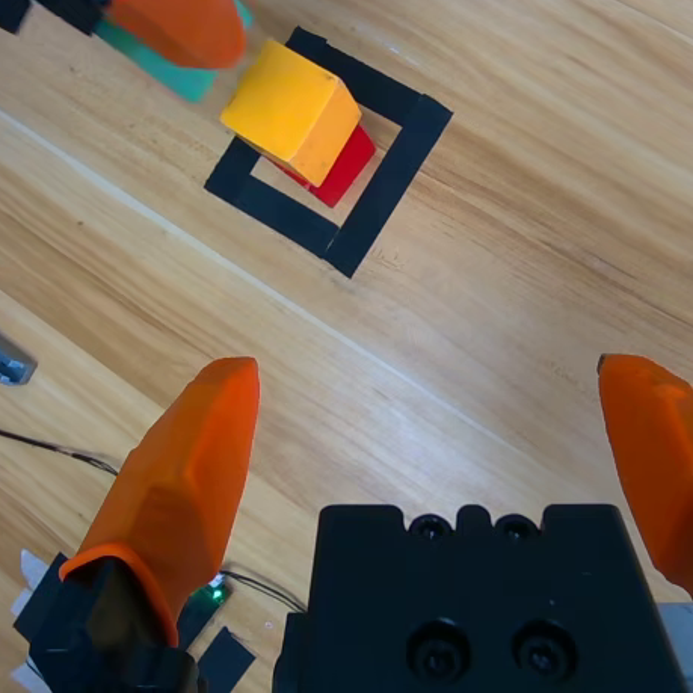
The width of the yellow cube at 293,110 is 50 mm.
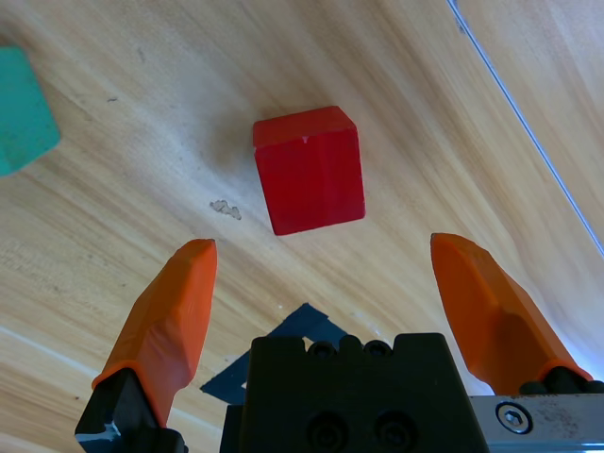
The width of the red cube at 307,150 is 39 mm.
